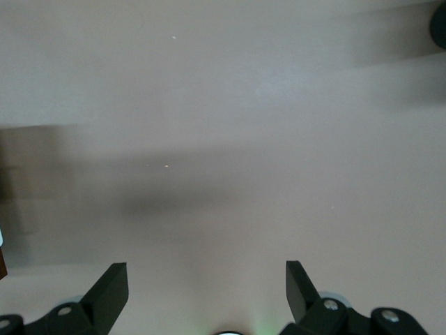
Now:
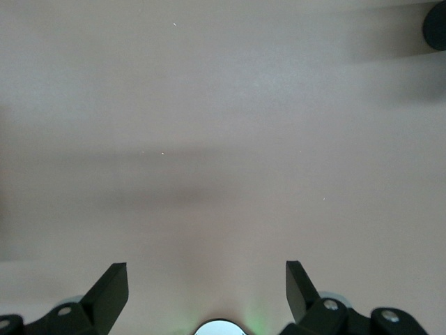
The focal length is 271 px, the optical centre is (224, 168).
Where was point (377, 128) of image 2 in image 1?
[385, 132]
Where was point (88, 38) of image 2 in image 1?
[91, 55]
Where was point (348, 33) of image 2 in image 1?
[351, 37]
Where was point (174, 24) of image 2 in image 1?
[174, 36]
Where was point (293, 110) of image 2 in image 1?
[297, 118]
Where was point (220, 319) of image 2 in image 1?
[230, 332]
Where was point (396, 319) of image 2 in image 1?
on the gripper
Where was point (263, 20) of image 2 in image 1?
[263, 28]
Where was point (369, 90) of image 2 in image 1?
[375, 94]
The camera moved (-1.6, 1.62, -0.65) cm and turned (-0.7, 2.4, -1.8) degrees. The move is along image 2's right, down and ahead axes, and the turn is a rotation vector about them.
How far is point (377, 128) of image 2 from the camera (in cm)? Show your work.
In image 1: (385, 132)
Lens distortion: small
Corrected for the turn = (385, 132) rotated by (0.7, -2.4, 1.8) degrees = (371, 134)
Disparity in x = 371 - 377 = -6 px, too small to triangulate
Estimated depth: about 59.2 cm
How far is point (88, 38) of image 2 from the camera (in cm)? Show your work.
In image 1: (91, 55)
Lens distortion: small
Corrected for the turn = (91, 55) rotated by (0.7, -2.4, 1.8) degrees = (80, 44)
Disparity in x = 80 - 88 = -8 px, too small to triangulate
Estimated depth: about 56.8 cm
